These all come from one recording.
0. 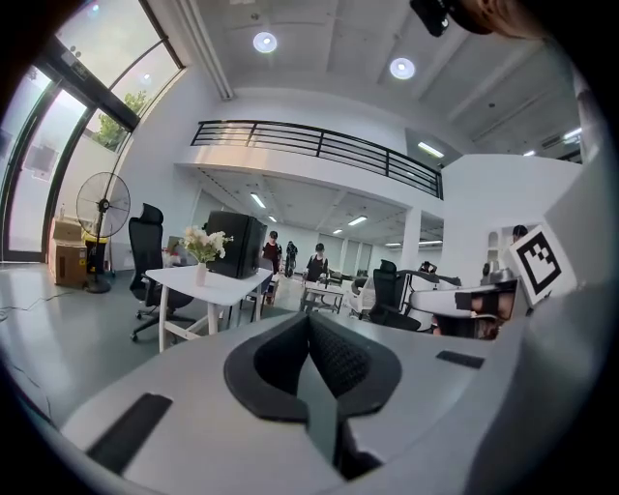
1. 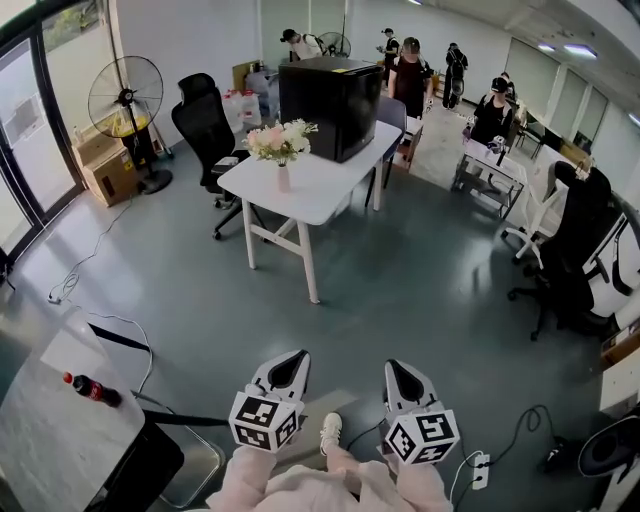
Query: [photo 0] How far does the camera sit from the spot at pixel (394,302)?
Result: ~2.00 m
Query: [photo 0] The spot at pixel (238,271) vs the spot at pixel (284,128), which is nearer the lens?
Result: the spot at pixel (238,271)
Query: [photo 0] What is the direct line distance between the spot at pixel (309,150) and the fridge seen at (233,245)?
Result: ~2.62 m
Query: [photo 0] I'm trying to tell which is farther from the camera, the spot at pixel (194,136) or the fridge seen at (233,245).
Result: the spot at pixel (194,136)
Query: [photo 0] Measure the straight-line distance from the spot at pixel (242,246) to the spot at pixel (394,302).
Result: ~2.29 m
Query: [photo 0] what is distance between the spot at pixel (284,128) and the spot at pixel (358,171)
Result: ~1.88 m
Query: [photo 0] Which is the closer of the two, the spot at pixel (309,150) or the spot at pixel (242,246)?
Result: the spot at pixel (242,246)
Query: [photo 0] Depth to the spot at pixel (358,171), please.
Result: ~2.52 m
